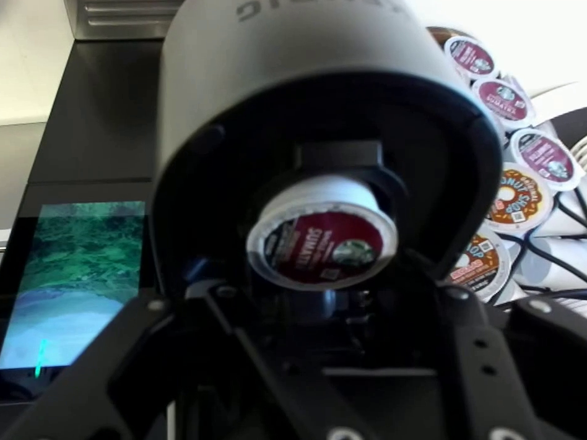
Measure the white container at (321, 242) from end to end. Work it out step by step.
Actual size ≈ 4.7 cm
Edges: (264, 277), (376, 199)
Size in pixels = √((376 - 264)² + (277 - 199)²) = 136 px
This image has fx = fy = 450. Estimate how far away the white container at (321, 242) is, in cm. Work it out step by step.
Depth = focal length · actual size / size in pixels = 450 · 4.7 / 136 = 15.6 cm
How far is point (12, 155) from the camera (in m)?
0.43
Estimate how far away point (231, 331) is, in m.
0.10
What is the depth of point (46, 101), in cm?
44.7
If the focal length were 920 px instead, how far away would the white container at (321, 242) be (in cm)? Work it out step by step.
Depth = focal length · actual size / size in pixels = 920 · 4.7 / 136 = 31.8 cm
